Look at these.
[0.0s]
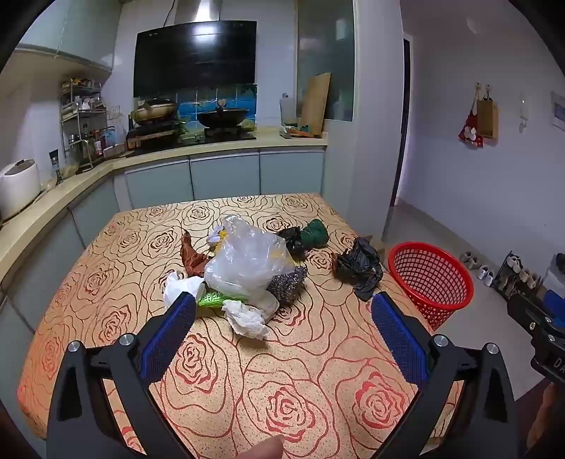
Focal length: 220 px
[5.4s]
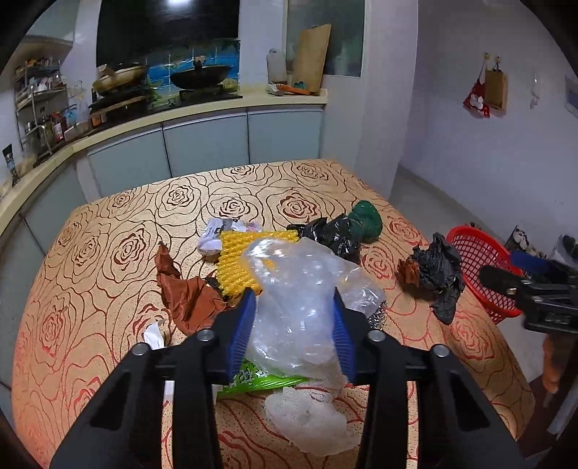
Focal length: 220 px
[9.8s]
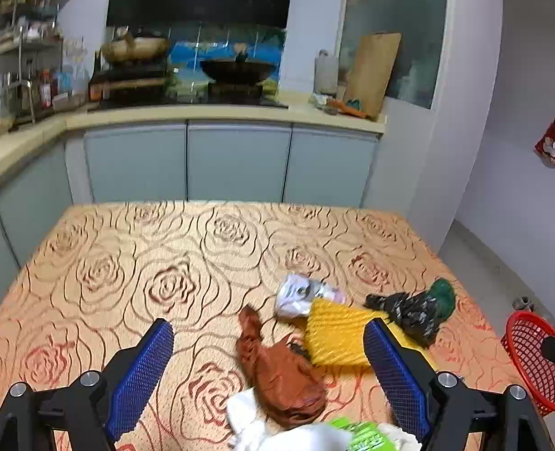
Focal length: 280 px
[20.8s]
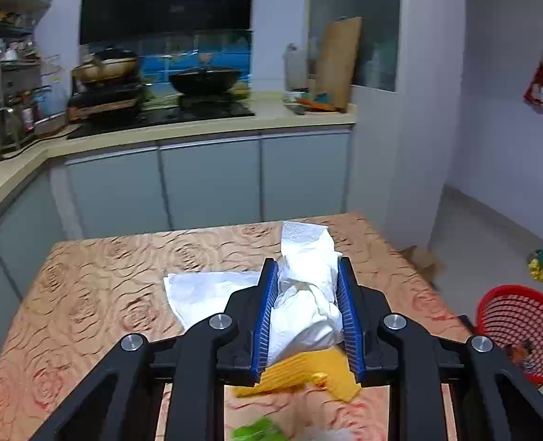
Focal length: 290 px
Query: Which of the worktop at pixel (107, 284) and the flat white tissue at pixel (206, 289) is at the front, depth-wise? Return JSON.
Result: {"answer": "flat white tissue"}
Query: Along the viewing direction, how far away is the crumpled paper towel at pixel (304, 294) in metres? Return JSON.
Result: {"answer_m": 0.11}
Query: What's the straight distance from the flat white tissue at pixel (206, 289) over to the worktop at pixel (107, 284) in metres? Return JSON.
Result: {"answer_m": 0.35}
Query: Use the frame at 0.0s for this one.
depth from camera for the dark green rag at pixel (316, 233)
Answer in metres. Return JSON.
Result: {"answer_m": 0.40}
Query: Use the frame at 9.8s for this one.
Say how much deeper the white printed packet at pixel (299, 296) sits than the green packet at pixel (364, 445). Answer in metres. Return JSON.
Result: {"answer_m": 0.13}
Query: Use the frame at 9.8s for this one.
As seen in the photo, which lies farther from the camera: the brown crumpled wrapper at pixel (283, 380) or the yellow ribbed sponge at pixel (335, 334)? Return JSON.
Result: {"answer": "yellow ribbed sponge"}
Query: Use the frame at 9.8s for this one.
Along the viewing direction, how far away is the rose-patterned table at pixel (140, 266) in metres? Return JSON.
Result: {"answer_m": 0.32}
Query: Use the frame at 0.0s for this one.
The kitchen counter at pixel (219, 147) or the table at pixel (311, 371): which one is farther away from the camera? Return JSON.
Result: {"answer": "kitchen counter"}
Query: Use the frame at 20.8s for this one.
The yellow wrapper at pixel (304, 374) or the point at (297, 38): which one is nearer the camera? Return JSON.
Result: {"answer": "yellow wrapper at pixel (304, 374)"}
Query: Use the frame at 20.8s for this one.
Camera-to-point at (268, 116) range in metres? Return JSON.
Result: {"answer_m": 1.01}
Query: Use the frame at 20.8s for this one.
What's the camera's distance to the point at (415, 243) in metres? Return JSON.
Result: {"answer_m": 1.18}
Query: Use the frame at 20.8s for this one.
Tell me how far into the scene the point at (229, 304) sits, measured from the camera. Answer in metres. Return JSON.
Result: {"answer_m": 0.09}
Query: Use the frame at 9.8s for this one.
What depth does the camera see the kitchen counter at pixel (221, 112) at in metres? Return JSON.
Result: {"answer_m": 0.86}
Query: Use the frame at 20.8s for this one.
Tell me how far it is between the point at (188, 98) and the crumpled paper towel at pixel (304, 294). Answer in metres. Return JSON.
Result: {"answer_m": 1.22}
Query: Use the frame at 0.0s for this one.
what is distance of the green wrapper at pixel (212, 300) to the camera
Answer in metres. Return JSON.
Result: {"answer_m": 0.25}
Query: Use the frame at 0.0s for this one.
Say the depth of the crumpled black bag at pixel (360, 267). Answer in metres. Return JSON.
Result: {"answer_m": 0.31}
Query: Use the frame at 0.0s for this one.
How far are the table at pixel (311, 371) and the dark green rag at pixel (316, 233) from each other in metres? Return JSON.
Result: {"answer_m": 0.25}
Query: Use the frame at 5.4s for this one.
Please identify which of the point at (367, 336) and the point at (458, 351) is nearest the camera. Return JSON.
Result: {"answer": "point at (367, 336)"}
